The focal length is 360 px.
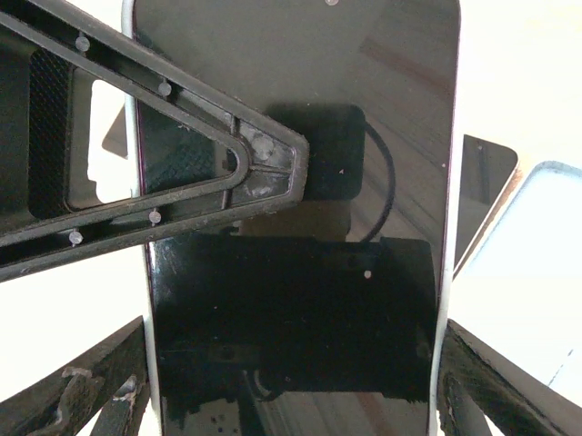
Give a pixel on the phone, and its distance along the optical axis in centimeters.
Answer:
(409, 91), 7.9 centimeters

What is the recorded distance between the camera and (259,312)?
3.28 inches

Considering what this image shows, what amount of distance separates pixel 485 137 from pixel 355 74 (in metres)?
0.238

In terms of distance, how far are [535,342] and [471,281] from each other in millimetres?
49

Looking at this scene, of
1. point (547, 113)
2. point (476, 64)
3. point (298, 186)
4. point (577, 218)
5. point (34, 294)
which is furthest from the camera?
point (34, 294)

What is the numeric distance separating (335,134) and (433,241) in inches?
1.30

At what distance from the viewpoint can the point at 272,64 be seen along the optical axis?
3.06 inches

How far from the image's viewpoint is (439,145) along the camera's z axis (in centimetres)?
8.0

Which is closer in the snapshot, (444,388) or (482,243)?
(444,388)

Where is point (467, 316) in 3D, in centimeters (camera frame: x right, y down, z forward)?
(11.8, 6.7, 23.5)

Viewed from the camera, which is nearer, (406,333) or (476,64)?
(406,333)

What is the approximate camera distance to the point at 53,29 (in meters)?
0.064

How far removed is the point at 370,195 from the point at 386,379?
44mm

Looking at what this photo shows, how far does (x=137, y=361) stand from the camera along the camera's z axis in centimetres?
8.1

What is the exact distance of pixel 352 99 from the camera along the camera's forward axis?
0.079m

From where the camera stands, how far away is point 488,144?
10.22 inches

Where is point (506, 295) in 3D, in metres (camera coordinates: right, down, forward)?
(0.141, 0.052, 0.230)

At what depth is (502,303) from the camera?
0.229 metres
